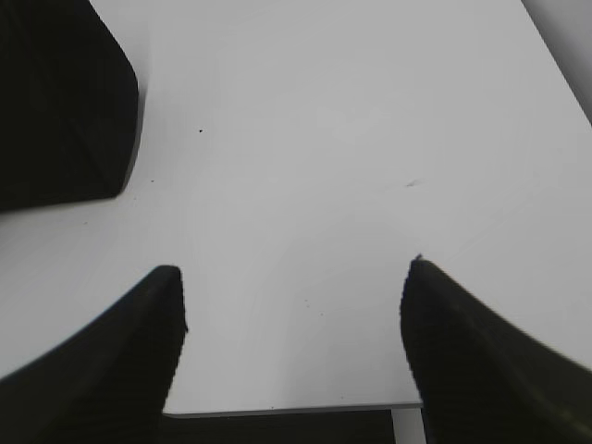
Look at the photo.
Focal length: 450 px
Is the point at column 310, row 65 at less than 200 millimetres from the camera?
No
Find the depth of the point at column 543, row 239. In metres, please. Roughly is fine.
About 0.35 metres
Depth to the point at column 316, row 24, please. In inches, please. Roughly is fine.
About 21 inches
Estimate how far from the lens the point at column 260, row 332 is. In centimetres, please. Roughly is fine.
About 33 centimetres
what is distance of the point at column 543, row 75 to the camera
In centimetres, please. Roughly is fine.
About 45 centimetres
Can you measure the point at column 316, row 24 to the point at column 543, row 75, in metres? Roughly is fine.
About 0.25 metres
